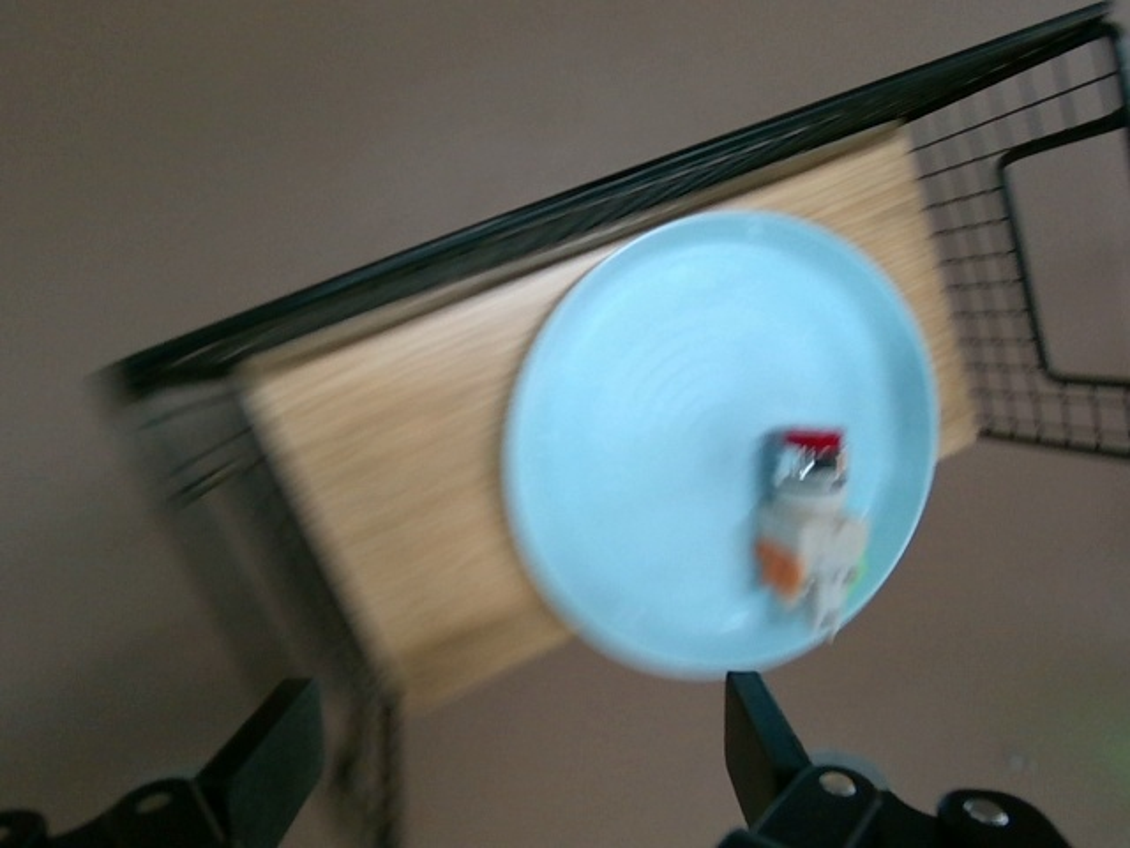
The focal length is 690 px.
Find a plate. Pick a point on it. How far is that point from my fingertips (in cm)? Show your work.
Where the fingertips would meet: at (527, 690), depth ~ 16.4 cm
Plate: at (728, 327), depth ~ 28.1 cm
Forward = object depth - fingertip depth = 28.1 - 16.4 = 11.7 cm
Right of the fingertips ~ 7.5 cm
Down from the fingertips ~ -10.5 cm
Total distance = sqrt(forward**2 + right**2 + down**2) = sqrt(11.7**2 + 7.5**2 + (-10.5)**2) = 17.4 cm
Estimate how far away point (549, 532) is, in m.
0.27
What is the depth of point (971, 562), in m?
0.53
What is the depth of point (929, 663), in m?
0.54
